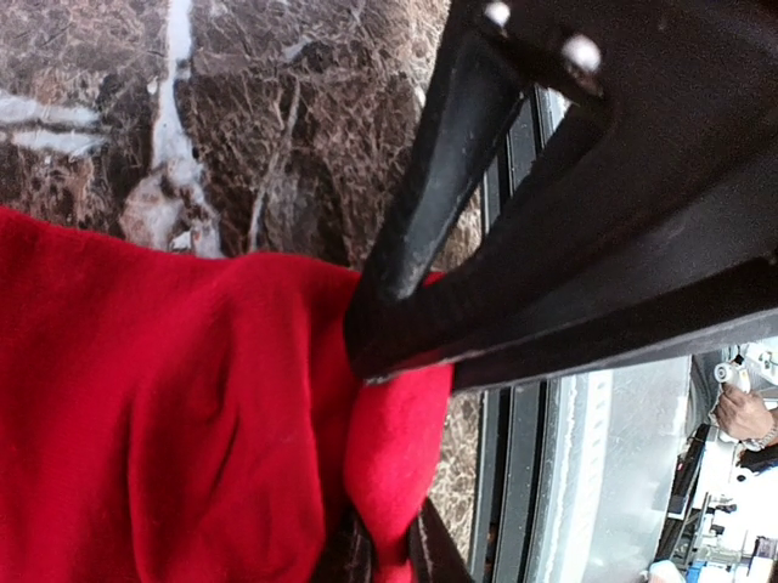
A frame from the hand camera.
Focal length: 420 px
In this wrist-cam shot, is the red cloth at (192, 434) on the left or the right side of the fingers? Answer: Left, no doubt.
